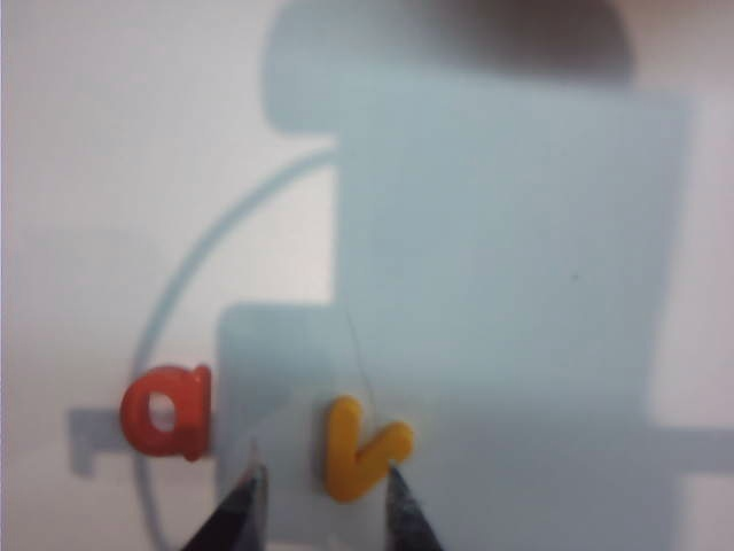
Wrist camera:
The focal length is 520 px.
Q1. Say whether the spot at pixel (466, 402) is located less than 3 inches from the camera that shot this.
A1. no

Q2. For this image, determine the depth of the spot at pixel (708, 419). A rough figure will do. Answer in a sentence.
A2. The distance between the lens and the spot at pixel (708, 419) is 5 inches.

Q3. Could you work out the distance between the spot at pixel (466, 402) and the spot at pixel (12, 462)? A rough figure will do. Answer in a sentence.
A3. A straight line from the spot at pixel (466, 402) to the spot at pixel (12, 462) would be 5 inches long.

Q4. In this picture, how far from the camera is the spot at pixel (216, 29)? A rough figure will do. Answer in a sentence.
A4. From the lens, the spot at pixel (216, 29) is about 5 inches away.

